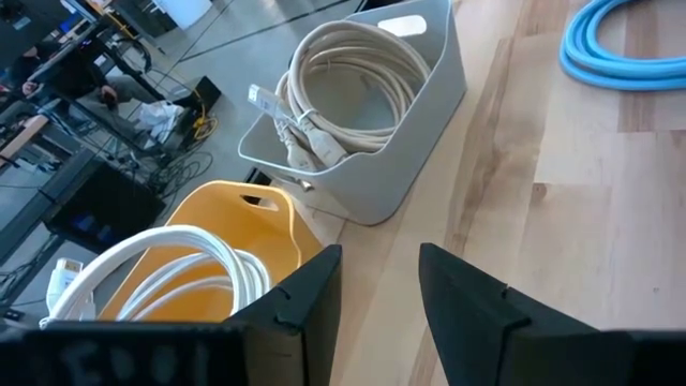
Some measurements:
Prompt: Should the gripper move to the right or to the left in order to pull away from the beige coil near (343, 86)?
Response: right

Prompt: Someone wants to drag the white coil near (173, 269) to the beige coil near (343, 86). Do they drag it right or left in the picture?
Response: right

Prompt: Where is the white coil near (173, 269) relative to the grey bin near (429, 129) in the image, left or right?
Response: left

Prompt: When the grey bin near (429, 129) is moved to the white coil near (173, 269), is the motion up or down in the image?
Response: down

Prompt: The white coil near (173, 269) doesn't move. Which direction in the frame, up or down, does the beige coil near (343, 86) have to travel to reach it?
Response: down

